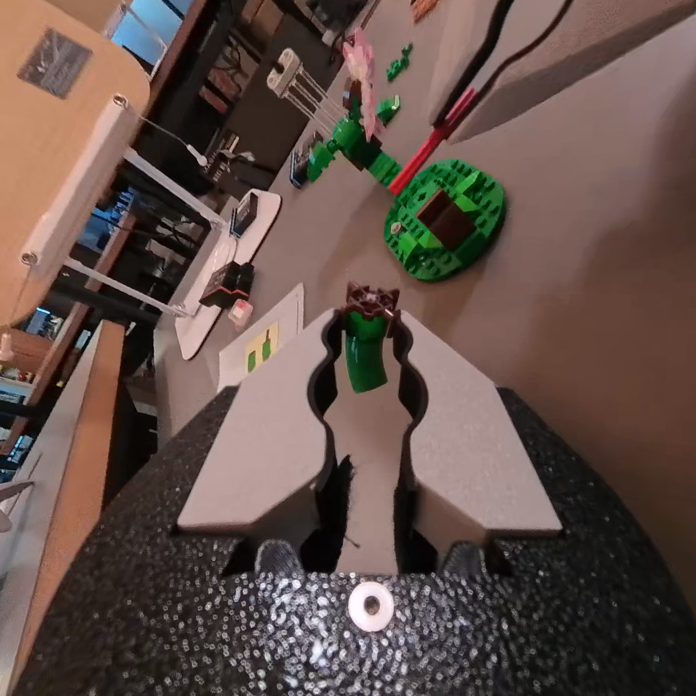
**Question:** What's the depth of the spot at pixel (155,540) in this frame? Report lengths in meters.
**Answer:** Roughly 0.062 meters

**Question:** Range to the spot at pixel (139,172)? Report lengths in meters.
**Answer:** Roughly 1.434 meters

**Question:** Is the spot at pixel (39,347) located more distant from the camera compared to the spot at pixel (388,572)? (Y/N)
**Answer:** Y

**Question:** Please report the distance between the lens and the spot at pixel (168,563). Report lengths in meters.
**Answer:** Roughly 0.059 meters

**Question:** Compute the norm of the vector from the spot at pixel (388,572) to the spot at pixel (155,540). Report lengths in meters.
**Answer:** Roughly 0.117 meters

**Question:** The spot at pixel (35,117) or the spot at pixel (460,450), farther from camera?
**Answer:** The spot at pixel (35,117)

